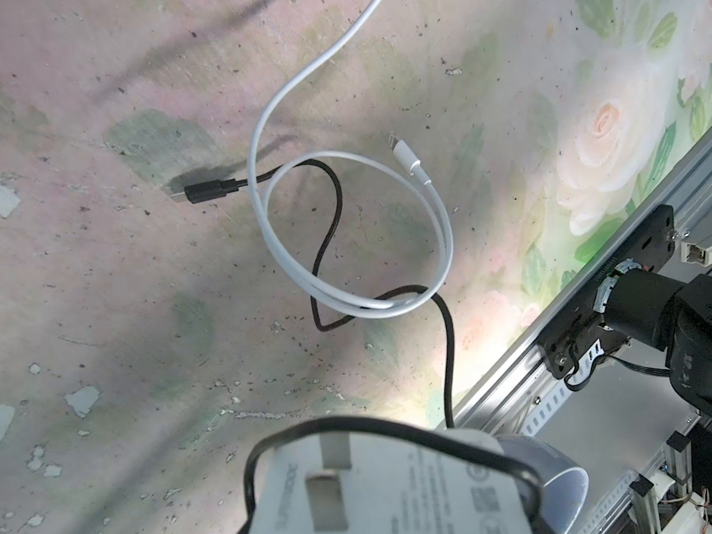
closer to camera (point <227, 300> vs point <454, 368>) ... Point <227, 300>.
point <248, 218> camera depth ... 0.199 m.
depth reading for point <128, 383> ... 0.201 m.
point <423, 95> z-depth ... 0.216 m.
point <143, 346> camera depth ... 0.199 m.
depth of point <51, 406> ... 0.190 m.
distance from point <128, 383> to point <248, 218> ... 0.103 m.
